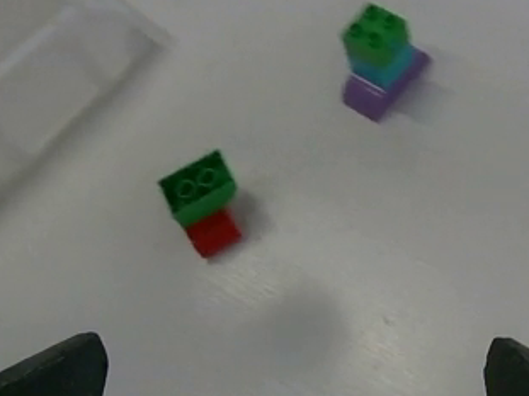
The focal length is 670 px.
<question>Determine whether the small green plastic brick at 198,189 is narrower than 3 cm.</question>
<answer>No.</answer>
